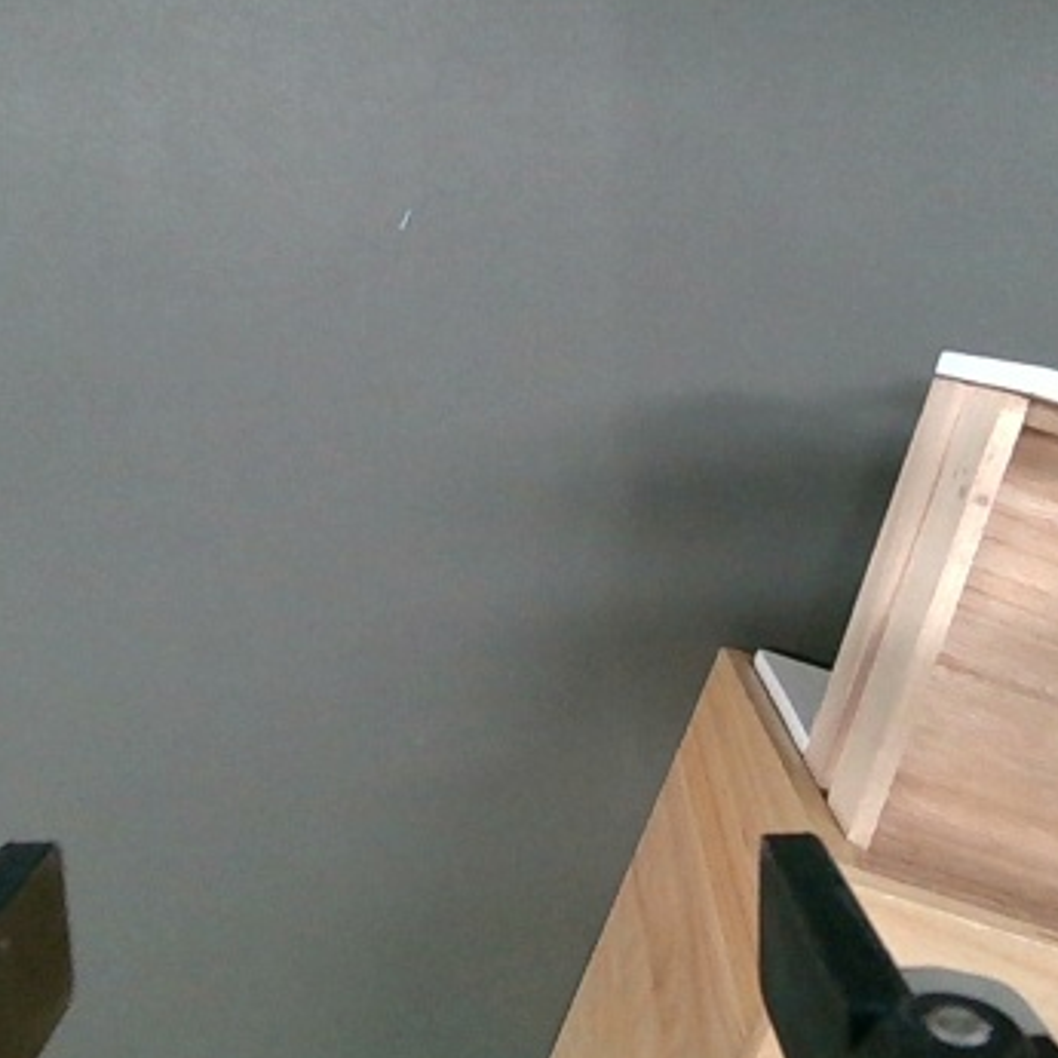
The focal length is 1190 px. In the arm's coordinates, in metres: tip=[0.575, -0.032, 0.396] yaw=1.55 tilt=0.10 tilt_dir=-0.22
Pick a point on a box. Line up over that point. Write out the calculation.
Box: at (654, 1004)
Spot straight below the gripper: (489, 438)
Error right in the image ≈ 0.069 m
Error up in the image ≈ -0.226 m
Image right, in the arm's axes = (cos(yaw), sin(yaw)) = (cos(1.55), sin(1.55)) = (0.021, 1.000)
Image up, in the arm's axes = (-sin(yaw), cos(yaw)) = (-1.000, 0.021)
Move = error right · image right + error up · image up = 0.069 · (0.021, 1.000) + (-0.226) · (-1.000, 0.021) = (0.227, 0.064) m
Target = tip + move = (0.575, -0.032) + (0.227, 0.064) = (0.802, 0.032) m
Distance to move = √(0.227² + 0.064²) = 0.236 m
Lined up before moving (within 0.02 m)? 0.236 ≥ 0.02, so no
